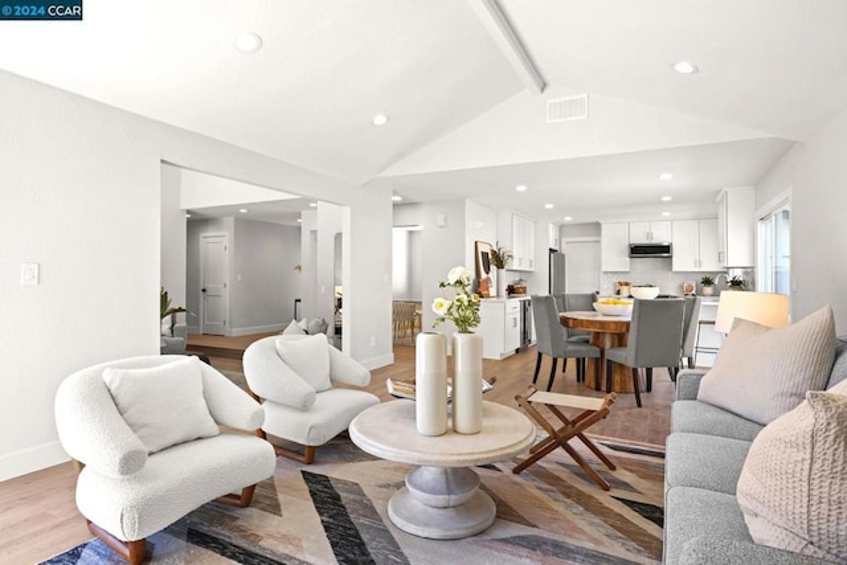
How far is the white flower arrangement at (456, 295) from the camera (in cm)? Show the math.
Endpoints: (458, 266), (457, 332)
True size ≈ 31.2 cm
Apparent size = √((458 − 457)² + (332 − 266)²) = 66 px
Focal length ≈ 500 px
Depth = focal length × true size / apparent size = 500 × 31.2 / 66 = 236.4 cm
